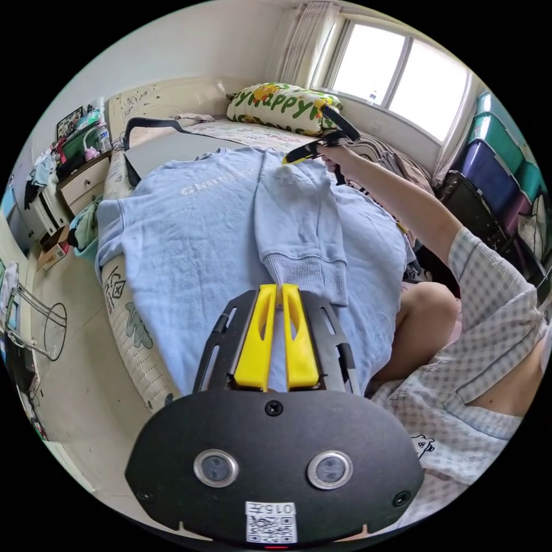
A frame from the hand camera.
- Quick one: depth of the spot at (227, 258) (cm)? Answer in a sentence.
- Measured from the camera, the spot at (227, 258) is 22.7 centimetres away.
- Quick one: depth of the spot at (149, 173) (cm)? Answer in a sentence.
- Measured from the camera, the spot at (149, 173) is 35.4 centimetres away.
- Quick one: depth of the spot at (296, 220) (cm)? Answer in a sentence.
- Measured from the camera, the spot at (296, 220) is 28.6 centimetres away.
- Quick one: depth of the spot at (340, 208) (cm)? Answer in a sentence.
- Measured from the camera, the spot at (340, 208) is 35.5 centimetres away.
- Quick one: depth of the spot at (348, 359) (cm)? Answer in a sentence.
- Measured from the camera, the spot at (348, 359) is 6.7 centimetres away.
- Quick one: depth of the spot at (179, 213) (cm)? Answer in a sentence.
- Measured from the camera, the spot at (179, 213) is 26.3 centimetres away.
